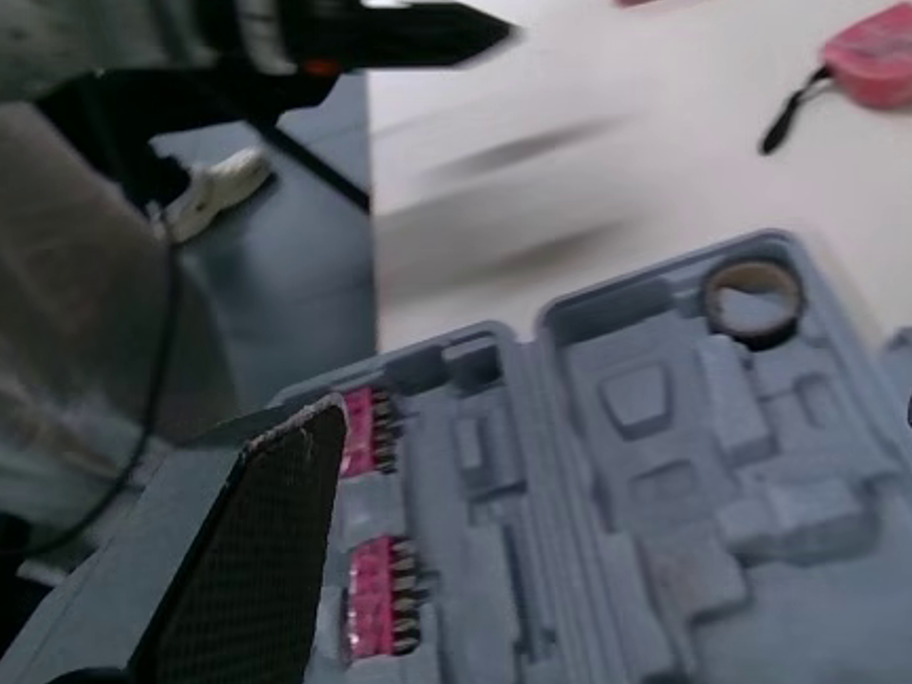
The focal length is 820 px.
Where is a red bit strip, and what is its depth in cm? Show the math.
Pixel: (383, 571)
Endpoints: (379, 537), (384, 655)
Apparent size = √((384 - 379)² + (655 - 537)²) = 118 px
True size ≈ 4.6 cm
Distance = focal length · true size / apparent size = 820 · 4.6 / 118 = 32.0 cm
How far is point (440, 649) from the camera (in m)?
0.292
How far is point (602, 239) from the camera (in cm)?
41.3
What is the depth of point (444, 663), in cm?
28.9
